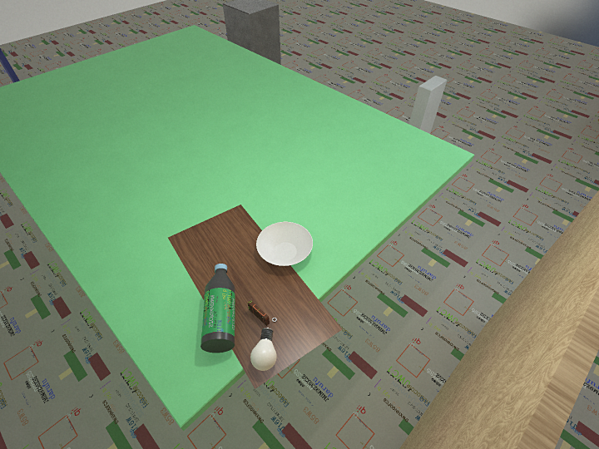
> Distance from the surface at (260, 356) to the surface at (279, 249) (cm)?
30.9
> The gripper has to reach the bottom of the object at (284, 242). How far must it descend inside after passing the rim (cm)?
3.7
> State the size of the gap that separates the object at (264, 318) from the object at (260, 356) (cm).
2.2
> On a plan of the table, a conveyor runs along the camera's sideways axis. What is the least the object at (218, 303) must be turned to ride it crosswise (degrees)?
6
